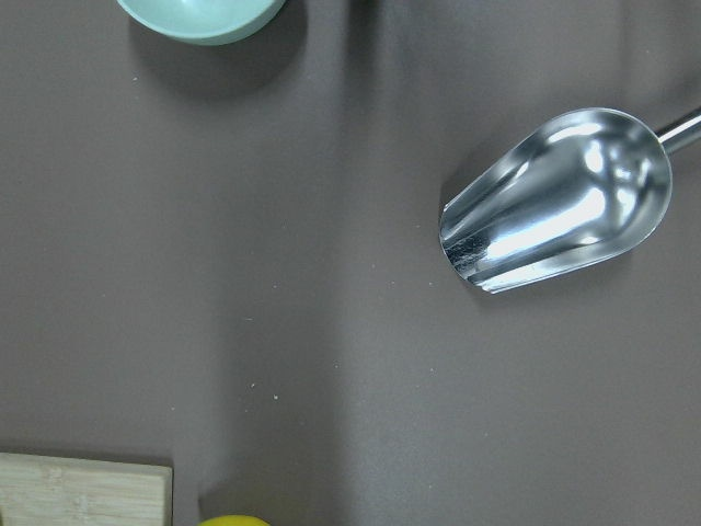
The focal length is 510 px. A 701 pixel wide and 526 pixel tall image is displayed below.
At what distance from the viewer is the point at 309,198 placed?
0.374 metres

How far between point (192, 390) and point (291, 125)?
0.212 metres

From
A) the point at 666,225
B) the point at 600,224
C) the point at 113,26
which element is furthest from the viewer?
the point at 113,26

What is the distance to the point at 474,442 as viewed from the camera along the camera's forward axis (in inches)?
14.52

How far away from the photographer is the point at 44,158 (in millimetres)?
387

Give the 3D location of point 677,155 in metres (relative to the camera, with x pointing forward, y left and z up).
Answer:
(0.357, -0.230, 0.075)

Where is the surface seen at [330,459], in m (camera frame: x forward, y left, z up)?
(0.376, 0.016, -0.147)

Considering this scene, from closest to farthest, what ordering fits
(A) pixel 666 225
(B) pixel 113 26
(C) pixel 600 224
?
1. (C) pixel 600 224
2. (A) pixel 666 225
3. (B) pixel 113 26

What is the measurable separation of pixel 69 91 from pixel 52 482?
29.4 cm

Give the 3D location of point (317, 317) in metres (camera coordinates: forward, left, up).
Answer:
(0.375, 0.026, -0.041)

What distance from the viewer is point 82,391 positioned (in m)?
0.388

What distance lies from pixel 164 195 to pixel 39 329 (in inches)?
5.61

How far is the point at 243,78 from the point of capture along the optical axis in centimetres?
37.7

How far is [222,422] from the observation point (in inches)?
15.00

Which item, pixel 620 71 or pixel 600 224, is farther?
pixel 620 71

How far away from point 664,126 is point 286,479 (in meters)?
0.374

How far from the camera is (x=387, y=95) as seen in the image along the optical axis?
1.212 feet

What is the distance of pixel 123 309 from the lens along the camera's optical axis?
385 mm

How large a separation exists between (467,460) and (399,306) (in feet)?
0.403

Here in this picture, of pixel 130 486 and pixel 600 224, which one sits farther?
pixel 130 486

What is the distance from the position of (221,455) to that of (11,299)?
20.2cm

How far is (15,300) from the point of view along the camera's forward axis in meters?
0.390

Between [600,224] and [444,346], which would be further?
[444,346]
